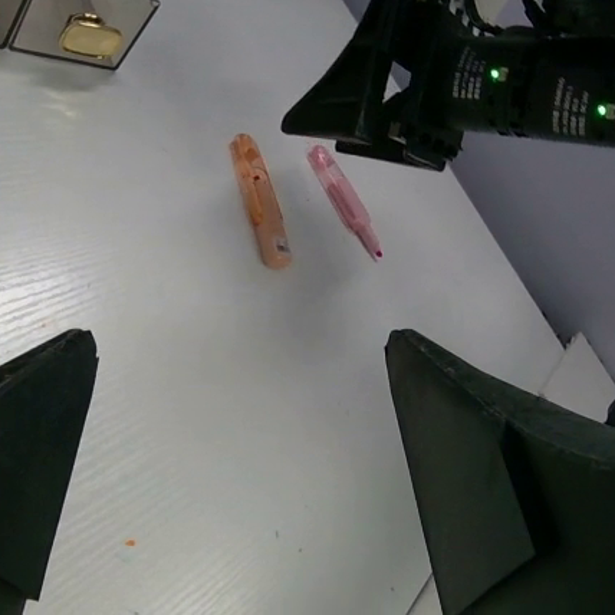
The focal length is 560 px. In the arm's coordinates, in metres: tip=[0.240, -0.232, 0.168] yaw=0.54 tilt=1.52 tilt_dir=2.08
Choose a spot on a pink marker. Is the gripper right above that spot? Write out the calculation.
Pink marker: at (354, 216)
Going straight down, the gripper lands at: (41, 480)
Gap right in the image ≈ 0.213 m
Gap up in the image ≈ 0.262 m
Image right, in the arm's axes = (cos(yaw), sin(yaw)) = (cos(0.54), sin(0.54)) = (0.858, 0.514)
Image up, in the arm's axes = (-sin(yaw), cos(yaw)) = (-0.514, 0.858)
Move = gap right × image right + gap up × image up = 0.213 × (0.858, 0.514) + 0.262 × (-0.514, 0.858) = (0.048, 0.334) m
New position = tip + move = (0.240, -0.232) + (0.048, 0.334) = (0.288, 0.102) m
Distance to move = √(0.048² + 0.334²) = 0.337 m
Lined up (within 0.02 m)? 0.337 ≥ 0.02, so no
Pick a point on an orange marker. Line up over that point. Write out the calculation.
Orange marker: at (252, 176)
Going straight down, the gripper lands at: (41, 480)
Gap right in the image ≈ 0.103 m
Gap up in the image ≈ 0.246 m
Image right, in the arm's axes = (cos(yaw), sin(yaw)) = (cos(0.54), sin(0.54)) = (0.858, 0.514)
Image up, in the arm's axes = (-sin(yaw), cos(yaw)) = (-0.514, 0.858)
Move = gap right × image right + gap up × image up = 0.103 × (0.858, 0.514) + 0.246 × (-0.514, 0.858) = (-0.038, 0.264) m
New position = tip + move = (0.240, -0.232) + (-0.038, 0.264) = (0.202, 0.032) m
Distance to move = √((-0.038)² + 0.264²) = 0.267 m
Lined up before moving (within 0.02 m)? 0.267 ≥ 0.02, so no
